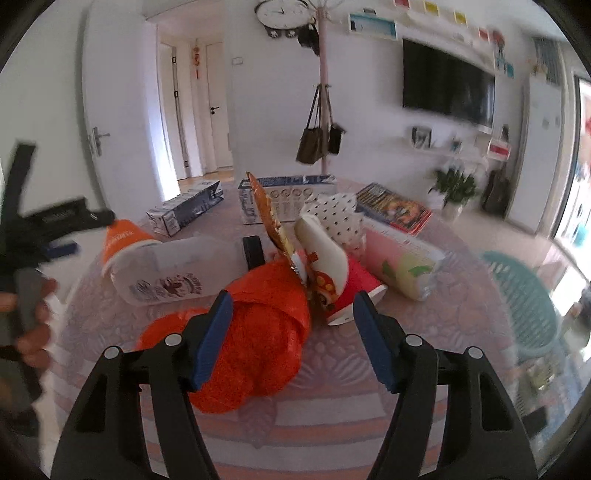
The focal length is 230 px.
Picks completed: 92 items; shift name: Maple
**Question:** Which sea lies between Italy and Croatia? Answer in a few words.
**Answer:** The Adriatic Sea

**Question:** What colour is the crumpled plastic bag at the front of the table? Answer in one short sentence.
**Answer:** The crumpled plastic bag is orange.

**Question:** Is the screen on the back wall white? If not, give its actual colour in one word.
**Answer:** Black

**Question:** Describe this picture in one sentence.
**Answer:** A gripper faces a cluttered table holding a crumpled plastic bag, several packages and boxes, in a bright room with white walls.

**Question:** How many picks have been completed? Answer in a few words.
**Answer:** 92 items

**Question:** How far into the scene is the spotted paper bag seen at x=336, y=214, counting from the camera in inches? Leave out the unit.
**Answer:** 8.6

